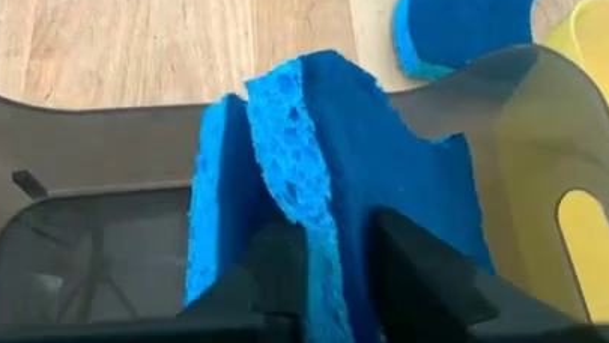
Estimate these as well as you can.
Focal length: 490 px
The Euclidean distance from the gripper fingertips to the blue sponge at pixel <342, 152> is 2.3 cm.
